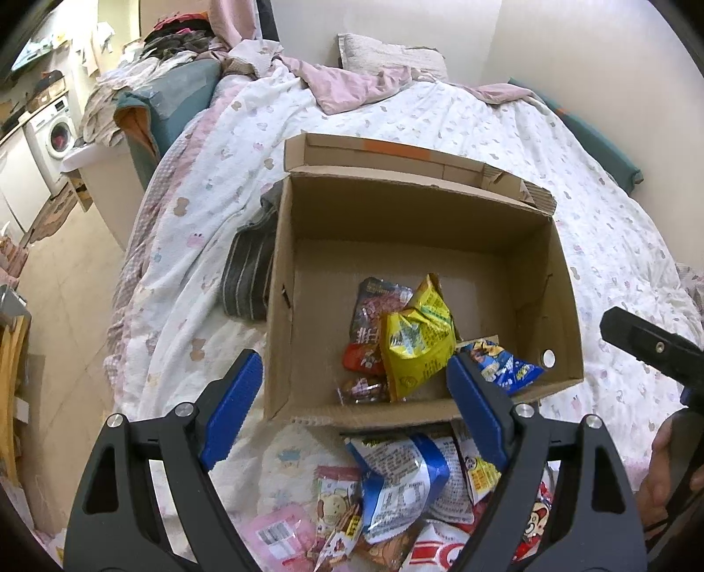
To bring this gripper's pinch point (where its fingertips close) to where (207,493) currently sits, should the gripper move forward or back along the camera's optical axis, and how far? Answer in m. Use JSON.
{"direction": "back", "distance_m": 0.091}

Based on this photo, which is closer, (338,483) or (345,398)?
(338,483)

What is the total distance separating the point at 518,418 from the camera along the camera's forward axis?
65mm

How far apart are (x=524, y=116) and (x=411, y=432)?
115.6cm

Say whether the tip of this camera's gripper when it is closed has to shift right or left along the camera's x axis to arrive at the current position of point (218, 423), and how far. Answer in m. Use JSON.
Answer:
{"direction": "left", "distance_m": 0.041}

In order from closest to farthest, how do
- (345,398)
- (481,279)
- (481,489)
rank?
1. (481,489)
2. (345,398)
3. (481,279)

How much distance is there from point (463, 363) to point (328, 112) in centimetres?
71.1

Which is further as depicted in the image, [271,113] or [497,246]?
[271,113]

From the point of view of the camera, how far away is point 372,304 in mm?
277

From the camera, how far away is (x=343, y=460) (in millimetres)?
198

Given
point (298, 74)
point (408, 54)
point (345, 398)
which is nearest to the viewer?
point (345, 398)

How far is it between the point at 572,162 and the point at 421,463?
3.525 ft

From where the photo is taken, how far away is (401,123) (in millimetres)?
579

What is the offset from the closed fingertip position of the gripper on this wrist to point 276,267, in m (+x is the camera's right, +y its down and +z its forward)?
(-0.050, -0.044, 0.044)

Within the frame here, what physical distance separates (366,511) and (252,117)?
596mm

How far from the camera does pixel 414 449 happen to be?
169mm

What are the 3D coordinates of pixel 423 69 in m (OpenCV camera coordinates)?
(0.368, -1.120, 1.065)

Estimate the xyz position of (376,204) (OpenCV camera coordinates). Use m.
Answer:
(0.021, -0.070, 0.239)

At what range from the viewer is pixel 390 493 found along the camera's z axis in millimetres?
152

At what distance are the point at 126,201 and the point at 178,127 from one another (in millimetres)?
403

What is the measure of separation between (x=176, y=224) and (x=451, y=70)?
5.708ft

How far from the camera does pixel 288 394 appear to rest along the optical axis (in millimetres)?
226

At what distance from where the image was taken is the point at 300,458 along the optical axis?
0.194m

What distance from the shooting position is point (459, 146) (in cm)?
55.0

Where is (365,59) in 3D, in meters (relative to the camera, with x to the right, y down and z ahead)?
(0.062, -1.102, 1.007)

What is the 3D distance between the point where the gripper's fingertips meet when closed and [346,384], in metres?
0.123
